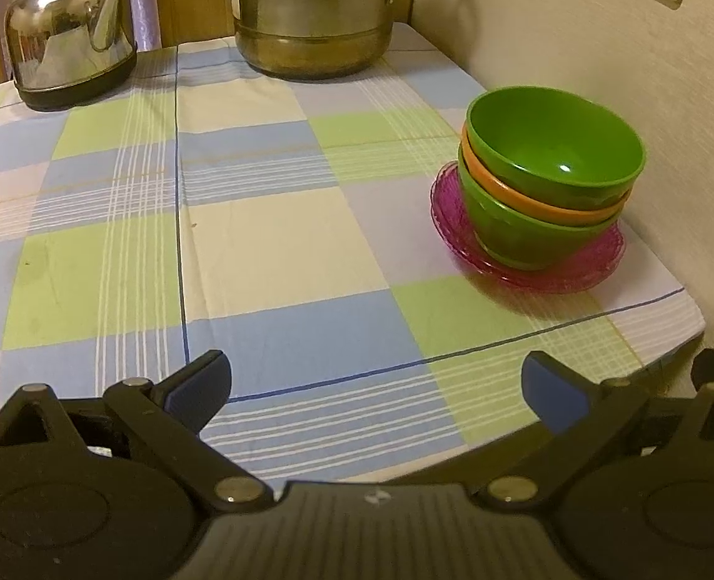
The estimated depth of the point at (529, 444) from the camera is 32.2 cm.
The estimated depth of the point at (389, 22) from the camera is 62.7 cm.
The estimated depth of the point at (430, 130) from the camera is 56.3 cm.
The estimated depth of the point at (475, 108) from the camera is 34.7 cm.
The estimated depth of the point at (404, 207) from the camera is 46.1 cm.
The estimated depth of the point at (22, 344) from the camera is 32.5 cm.
